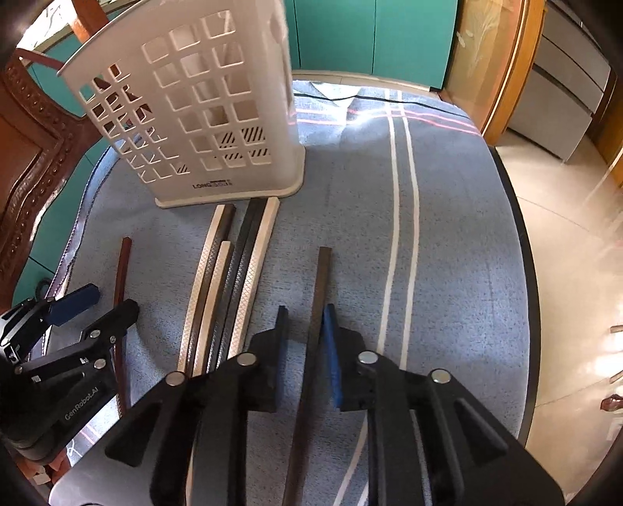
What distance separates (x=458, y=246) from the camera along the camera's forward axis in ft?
0.430

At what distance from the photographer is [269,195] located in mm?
171

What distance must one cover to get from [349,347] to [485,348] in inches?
3.41

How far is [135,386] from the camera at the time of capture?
0.115 meters

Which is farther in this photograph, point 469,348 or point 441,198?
point 441,198

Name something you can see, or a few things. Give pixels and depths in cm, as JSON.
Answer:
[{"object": "dark brown chopstick", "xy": [317, 296], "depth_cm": 13.4}, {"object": "white perforated plastic utensil basket", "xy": [218, 117], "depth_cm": 11.4}]

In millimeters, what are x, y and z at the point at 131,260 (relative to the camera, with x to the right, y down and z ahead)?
(-148, 6, 161)

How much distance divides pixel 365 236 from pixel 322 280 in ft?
0.129

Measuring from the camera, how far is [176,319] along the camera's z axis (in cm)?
13.7

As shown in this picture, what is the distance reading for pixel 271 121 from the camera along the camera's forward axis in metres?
0.119

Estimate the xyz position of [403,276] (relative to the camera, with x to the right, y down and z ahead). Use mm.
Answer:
(56, 13, 133)

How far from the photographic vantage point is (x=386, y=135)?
0.178 m

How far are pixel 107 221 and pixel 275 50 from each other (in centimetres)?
21.8

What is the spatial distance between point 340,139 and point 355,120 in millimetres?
31

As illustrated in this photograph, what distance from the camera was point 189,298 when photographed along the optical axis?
0.471ft

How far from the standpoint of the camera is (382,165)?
0.167m

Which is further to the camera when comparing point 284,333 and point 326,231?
point 326,231

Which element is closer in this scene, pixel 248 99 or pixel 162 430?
pixel 162 430
